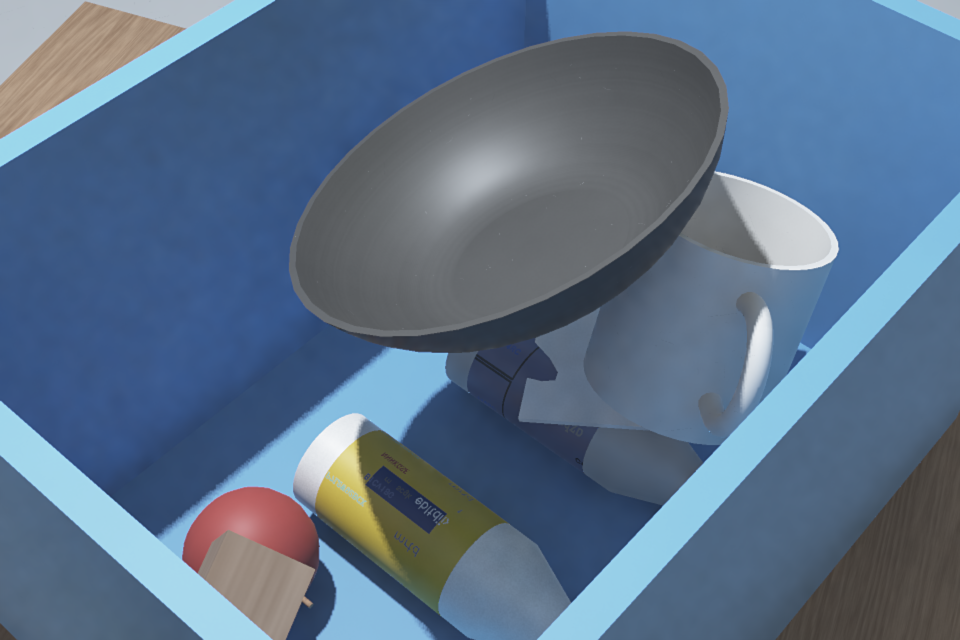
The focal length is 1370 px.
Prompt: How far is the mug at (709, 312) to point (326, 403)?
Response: 242 millimetres

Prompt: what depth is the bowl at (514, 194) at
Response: 600 millimetres

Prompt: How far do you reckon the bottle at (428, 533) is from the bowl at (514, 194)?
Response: 154 millimetres

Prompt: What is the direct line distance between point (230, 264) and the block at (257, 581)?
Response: 170 millimetres

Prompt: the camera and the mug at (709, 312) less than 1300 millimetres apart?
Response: Yes

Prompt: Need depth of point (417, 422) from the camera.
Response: 703 millimetres

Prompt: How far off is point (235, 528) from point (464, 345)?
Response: 165 millimetres

